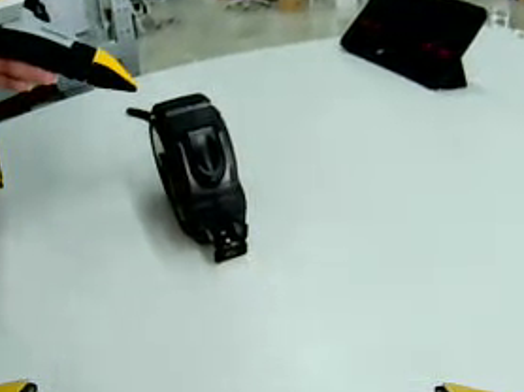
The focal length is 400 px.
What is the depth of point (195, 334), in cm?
21.2
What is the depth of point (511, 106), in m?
0.42
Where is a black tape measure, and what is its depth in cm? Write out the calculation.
Pixel: (189, 136)
Opposite edges: (168, 101), (239, 255)
Apparent size = √((239 - 168)² + (255 - 101)²) = 170 px
Actual size ≈ 11.3 cm
Distance = focal length · actual size / apparent size = 400 · 11.3 / 170 = 26.6 cm
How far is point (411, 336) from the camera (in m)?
0.20
